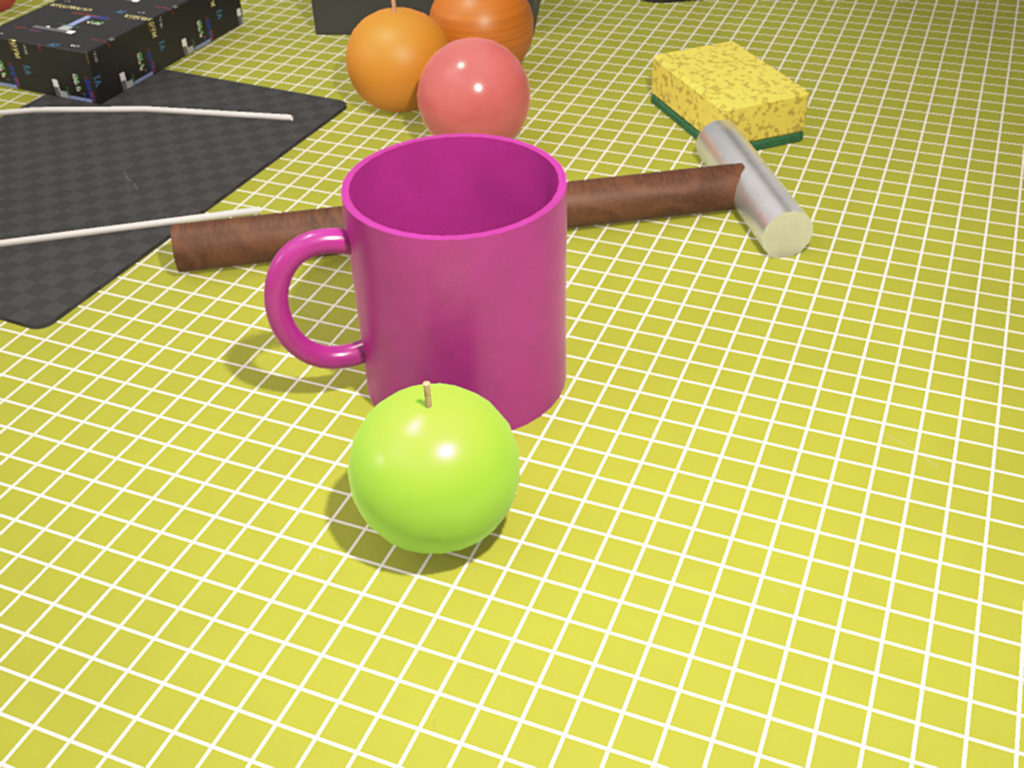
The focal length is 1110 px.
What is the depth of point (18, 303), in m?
0.547
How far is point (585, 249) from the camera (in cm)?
57.7
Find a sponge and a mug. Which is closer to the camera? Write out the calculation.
Sponge: pixel (729, 94), depth ≈ 64.8 cm
Mug: pixel (447, 285), depth ≈ 41.3 cm
Comparison: 41.3 < 64.8
Closer to the camera: mug
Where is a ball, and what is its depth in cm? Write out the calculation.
Position in the image: (474, 90)
Edge pixels: (419, 85), (529, 89)
Size in the image = √((529 − 419)² + (89 − 85)²) = 110 px
True size ≈ 6.3 cm
Distance = focal length × true size / size in the image = 1110 × 6.3 / 110 = 63.6 cm
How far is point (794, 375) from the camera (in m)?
0.487
